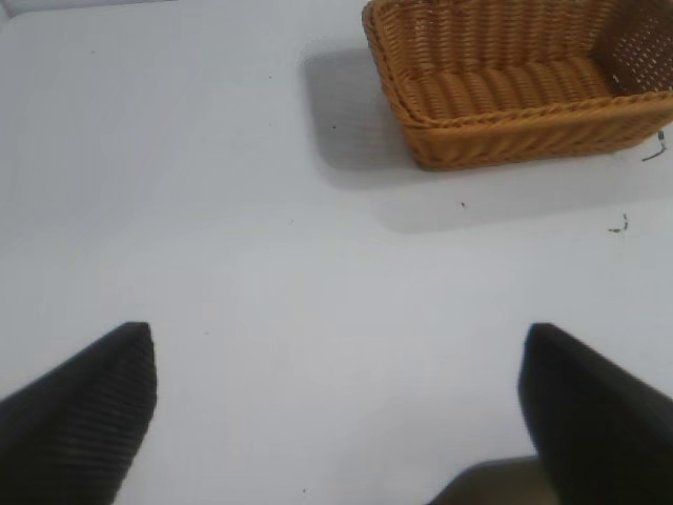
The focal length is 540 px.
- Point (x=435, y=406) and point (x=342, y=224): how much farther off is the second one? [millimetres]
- 86 millimetres
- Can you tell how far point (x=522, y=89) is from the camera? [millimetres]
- 498 millimetres
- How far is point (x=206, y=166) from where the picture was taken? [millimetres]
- 456 millimetres
